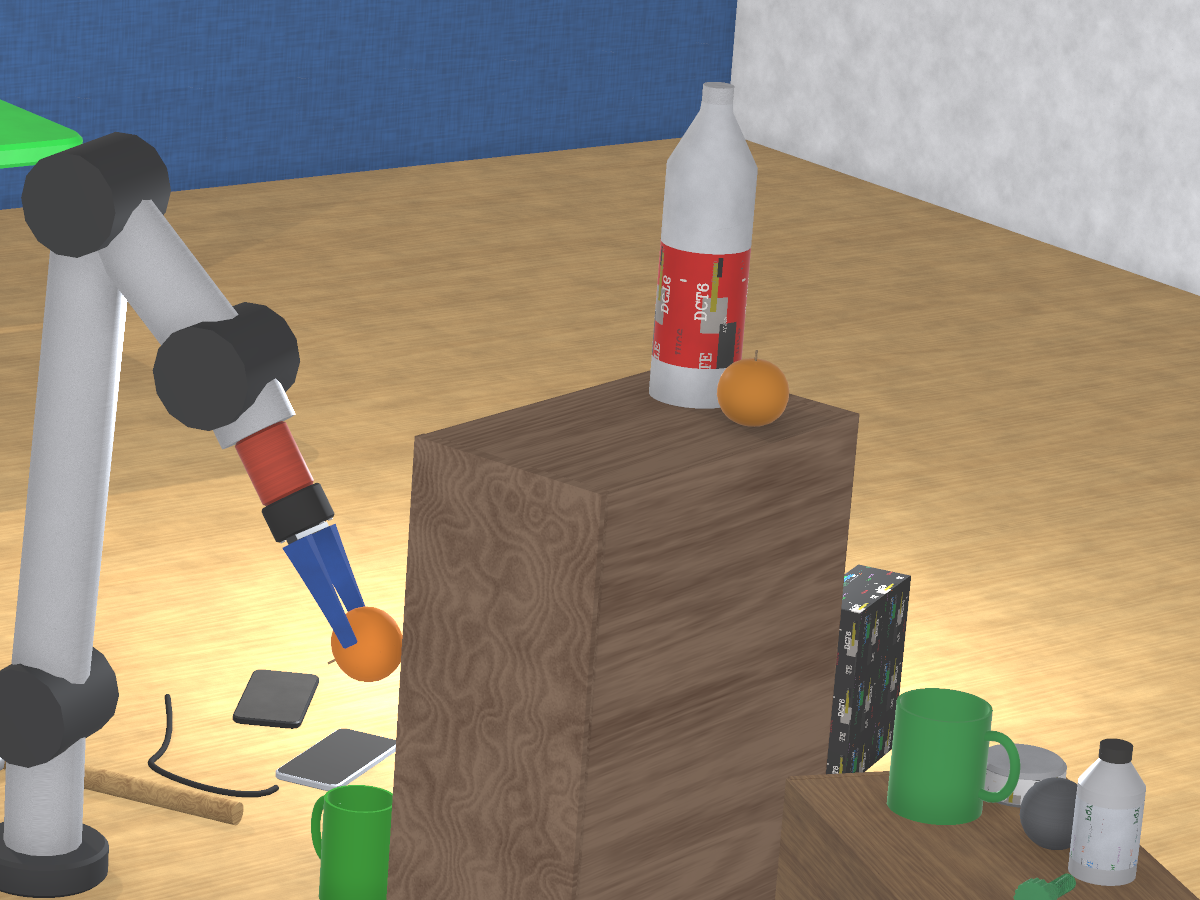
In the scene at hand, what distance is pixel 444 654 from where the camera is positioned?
3.907 metres

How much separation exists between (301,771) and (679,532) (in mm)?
777

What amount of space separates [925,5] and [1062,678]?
2449 mm

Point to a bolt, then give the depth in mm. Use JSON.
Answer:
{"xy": [1045, 888], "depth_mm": 3644}

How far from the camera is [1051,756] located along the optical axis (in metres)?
3.954

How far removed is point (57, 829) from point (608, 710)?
637 millimetres

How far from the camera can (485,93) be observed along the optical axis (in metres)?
7.258

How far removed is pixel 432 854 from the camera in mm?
3966

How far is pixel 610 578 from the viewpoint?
148.97 inches

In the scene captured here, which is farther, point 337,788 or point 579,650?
point 337,788

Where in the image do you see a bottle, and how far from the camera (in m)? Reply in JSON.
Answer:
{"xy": [1108, 818], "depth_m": 3.731}

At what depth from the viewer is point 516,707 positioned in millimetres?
3862

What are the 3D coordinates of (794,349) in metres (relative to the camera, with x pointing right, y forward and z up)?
(0.293, 6.249, 0.151)

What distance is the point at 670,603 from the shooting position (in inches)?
152.35

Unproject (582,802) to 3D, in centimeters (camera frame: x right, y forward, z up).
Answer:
(-1.6, 384.1, -32.6)

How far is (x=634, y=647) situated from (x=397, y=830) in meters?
0.327

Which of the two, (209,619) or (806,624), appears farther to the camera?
(209,619)

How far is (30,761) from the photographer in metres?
4.082

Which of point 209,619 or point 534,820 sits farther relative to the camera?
point 209,619
